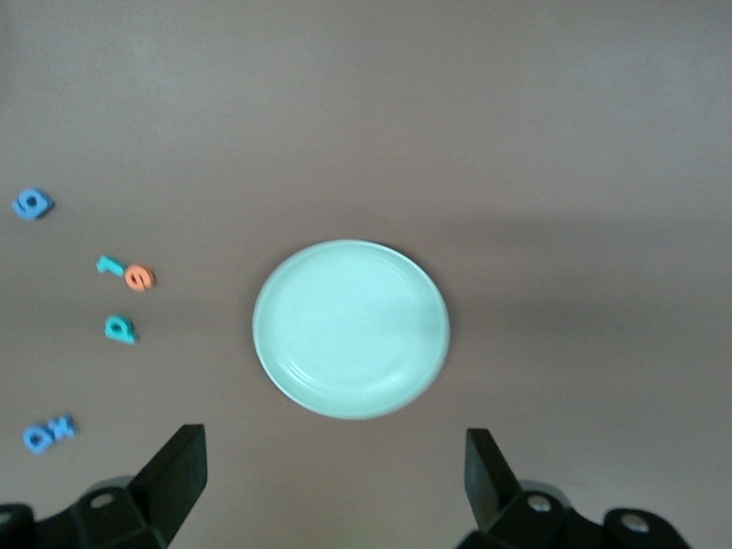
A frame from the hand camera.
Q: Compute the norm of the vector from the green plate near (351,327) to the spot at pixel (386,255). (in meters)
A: 0.090
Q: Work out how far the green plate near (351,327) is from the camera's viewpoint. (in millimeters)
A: 475
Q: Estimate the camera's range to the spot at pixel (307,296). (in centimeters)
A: 46.3
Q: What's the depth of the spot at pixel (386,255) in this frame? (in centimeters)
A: 44.0
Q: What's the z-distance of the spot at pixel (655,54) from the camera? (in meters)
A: 0.397
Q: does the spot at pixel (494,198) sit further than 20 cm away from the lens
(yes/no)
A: Yes.
